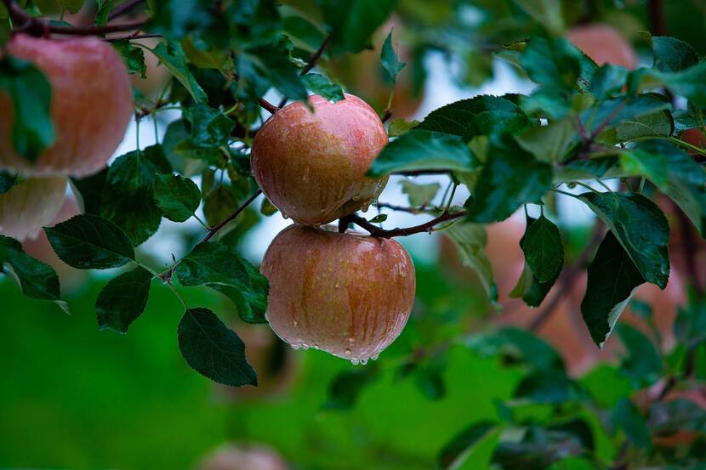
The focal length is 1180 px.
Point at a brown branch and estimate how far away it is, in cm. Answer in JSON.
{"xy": [403, 230], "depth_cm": 60.4}
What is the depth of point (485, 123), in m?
0.56
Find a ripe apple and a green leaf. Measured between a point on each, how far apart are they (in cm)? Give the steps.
Ripe apple: pixel (338, 291), depth ≈ 60.1 cm
Green leaf: pixel (608, 287), depth ≈ 60.5 cm
Offset in the image plane ≈ 13.9 cm
Depth offset = 60.5 − 60.1 = 0.4 cm
Distance = √(offset in the image plane² + depth offset²) = √(13.9² + 0.4²) = 13.9 cm
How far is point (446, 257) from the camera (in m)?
1.50
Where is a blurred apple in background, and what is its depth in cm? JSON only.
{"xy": [603, 45], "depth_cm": 113.8}
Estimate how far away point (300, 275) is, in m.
0.60
